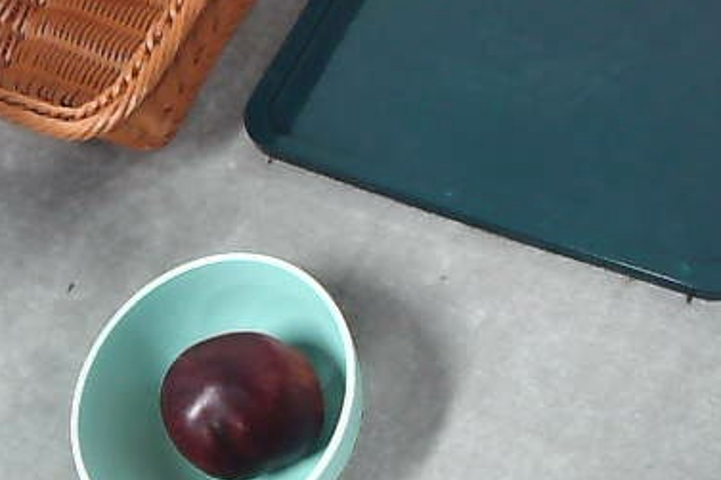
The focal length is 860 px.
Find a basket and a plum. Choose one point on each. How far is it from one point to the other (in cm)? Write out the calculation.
Basket: at (64, 54), depth ≈ 50.3 cm
Plum: at (241, 404), depth ≈ 32.5 cm
Offset across the image ≈ 23.1 cm
Depth offset = 50.3 - 32.5 = 17.8 cm
Distance = √(offset across the image² + depth offset²) = √(23.1² + 17.8²) = 29.2 cm
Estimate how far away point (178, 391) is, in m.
0.331
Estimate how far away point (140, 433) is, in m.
0.360
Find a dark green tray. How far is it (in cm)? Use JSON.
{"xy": [624, 106], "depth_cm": 38.5}
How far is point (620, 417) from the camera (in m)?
0.337
